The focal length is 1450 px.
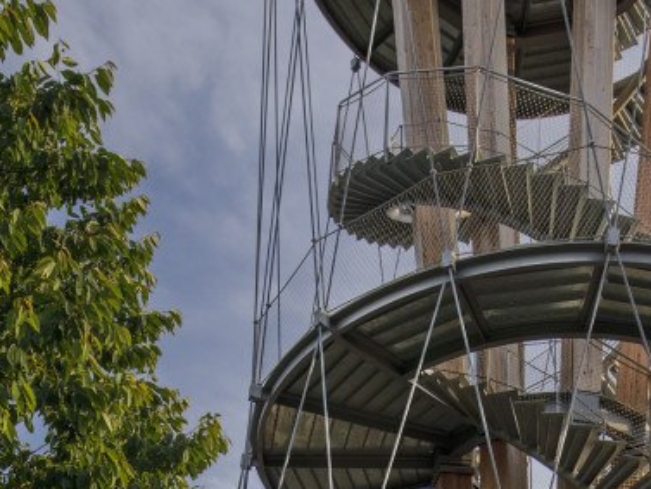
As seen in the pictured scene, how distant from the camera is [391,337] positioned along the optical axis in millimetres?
15172

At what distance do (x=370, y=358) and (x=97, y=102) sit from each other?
609 centimetres

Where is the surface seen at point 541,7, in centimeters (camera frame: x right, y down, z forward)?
(320, -350, 2129)

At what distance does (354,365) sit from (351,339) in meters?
0.77

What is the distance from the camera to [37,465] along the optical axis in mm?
9504

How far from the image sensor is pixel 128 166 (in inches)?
406

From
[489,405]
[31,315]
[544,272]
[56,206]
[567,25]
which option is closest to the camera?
[31,315]

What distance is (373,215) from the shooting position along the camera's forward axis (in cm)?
1637

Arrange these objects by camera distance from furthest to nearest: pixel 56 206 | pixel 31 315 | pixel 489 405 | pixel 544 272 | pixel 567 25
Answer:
1. pixel 567 25
2. pixel 489 405
3. pixel 544 272
4. pixel 56 206
5. pixel 31 315

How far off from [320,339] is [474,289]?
1667 mm

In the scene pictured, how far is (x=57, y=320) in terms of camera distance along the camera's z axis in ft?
27.8

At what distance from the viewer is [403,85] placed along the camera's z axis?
56.7ft

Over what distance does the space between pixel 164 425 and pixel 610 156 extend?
751cm

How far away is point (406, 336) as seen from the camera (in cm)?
1516

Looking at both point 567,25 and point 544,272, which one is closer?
point 544,272

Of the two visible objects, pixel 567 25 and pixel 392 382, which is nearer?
pixel 392 382

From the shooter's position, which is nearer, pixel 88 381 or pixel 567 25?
pixel 88 381

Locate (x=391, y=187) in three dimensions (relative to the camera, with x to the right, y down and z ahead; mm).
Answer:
(723, -621, 15764)

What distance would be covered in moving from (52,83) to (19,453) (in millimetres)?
2521

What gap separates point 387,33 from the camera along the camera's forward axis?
70.9ft

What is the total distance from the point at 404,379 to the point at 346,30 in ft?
24.5

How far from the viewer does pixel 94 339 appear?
8.85 m

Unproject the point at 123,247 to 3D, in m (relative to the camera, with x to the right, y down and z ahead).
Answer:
(-1.40, 0.02, 10.16)
